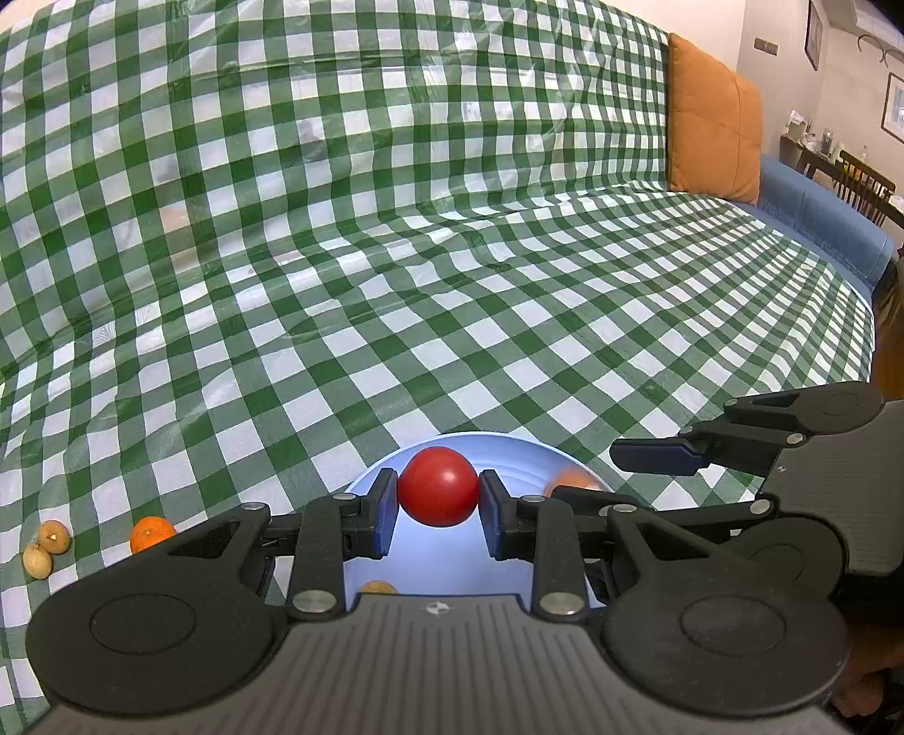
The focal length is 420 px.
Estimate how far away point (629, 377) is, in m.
0.375
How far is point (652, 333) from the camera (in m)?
0.420
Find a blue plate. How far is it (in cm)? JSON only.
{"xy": [428, 560], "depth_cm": 24.0}
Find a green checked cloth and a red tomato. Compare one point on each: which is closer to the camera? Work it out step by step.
Green checked cloth: at (296, 241), depth: about 48.9 cm
Red tomato: at (438, 488), depth: about 13.8 cm
Comparison: 13.8 < 48.9
Closer to the camera: red tomato
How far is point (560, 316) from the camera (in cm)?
42.8
